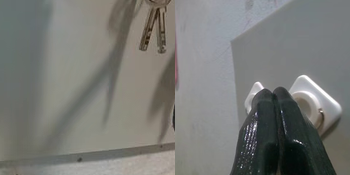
Distance from camera: which is greater, pixel (139, 21) or the grey wall panel at (24, 37)?
Pixel (139, 21)
what is distance of pixel (65, 50) to the camera
Roughly is fine.
Around 0.23 m
Could you check which is nearer to the camera, pixel (55, 170) or pixel (3, 82)?
Pixel (3, 82)
In terms of distance to the camera, which is greater: pixel (54, 167) or pixel (20, 87)?
Pixel (54, 167)
distance camera pixel (114, 149)
Roughly is fine.
Around 0.29 m
How far are pixel (139, 21) and the grey wall panel at (24, 37) from each other? Roughly is fine.
Around 0.09 m
How far apart, point to point, are pixel (3, 82) and pixel (65, 50)? Roughly is fine.
Around 0.05 m
